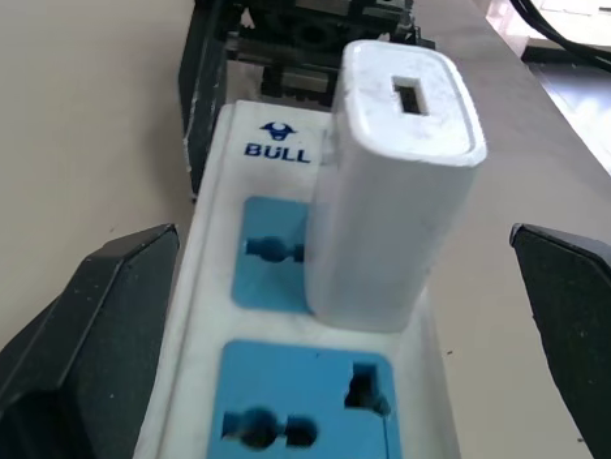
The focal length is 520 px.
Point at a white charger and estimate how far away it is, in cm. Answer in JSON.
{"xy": [394, 196], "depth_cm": 8.7}
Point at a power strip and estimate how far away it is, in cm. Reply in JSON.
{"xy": [269, 282], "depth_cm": 11.3}
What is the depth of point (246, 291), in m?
0.111
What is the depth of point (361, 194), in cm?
8.8
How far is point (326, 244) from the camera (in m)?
0.099
